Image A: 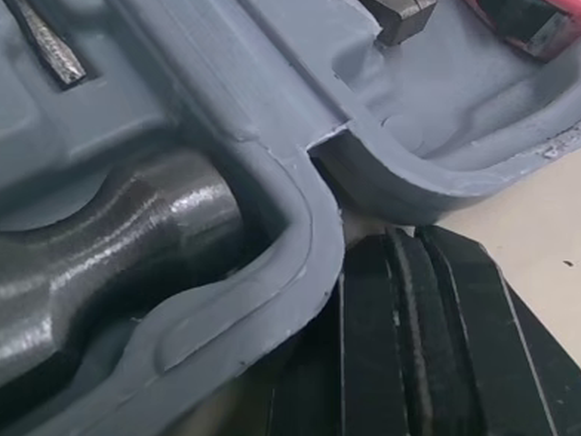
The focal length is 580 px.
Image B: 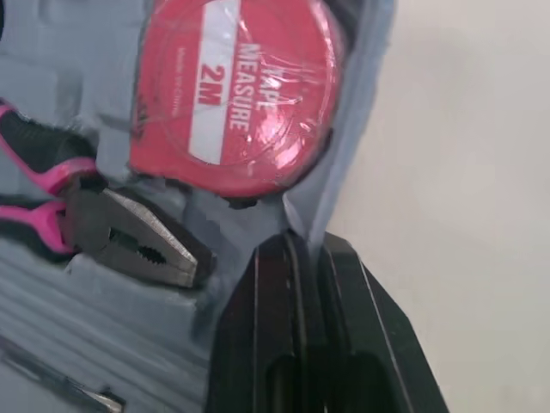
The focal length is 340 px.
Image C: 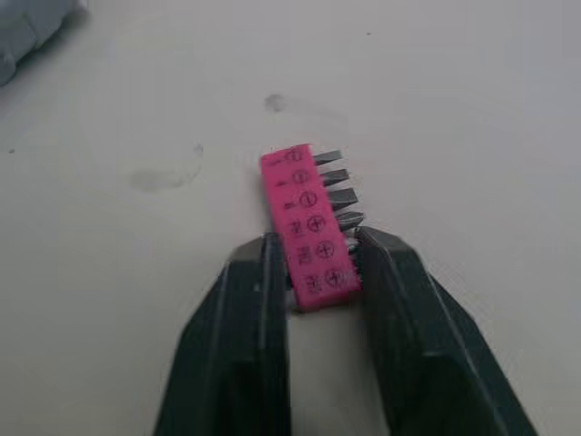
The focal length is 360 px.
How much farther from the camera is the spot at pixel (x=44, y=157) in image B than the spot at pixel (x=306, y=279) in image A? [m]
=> 0.050
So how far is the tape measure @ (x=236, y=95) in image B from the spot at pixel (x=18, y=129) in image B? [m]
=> 0.095
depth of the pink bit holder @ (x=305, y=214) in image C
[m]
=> 0.097
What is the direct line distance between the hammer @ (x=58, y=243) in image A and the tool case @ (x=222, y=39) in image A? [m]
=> 0.038
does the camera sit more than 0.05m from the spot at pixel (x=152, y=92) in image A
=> yes
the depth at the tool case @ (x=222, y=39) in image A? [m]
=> 0.088
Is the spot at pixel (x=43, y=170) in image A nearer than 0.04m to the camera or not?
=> no
